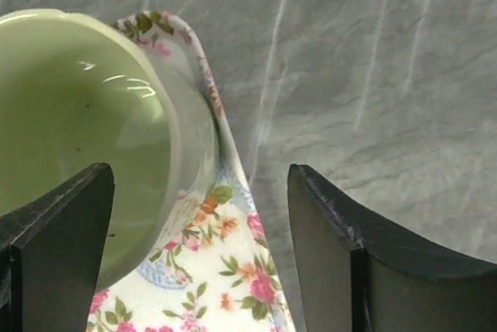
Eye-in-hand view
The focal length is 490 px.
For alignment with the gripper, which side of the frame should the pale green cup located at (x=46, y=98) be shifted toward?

right

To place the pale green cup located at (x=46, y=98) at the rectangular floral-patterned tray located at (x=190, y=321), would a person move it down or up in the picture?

down

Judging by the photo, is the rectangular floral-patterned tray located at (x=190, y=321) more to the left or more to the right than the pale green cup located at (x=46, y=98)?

right

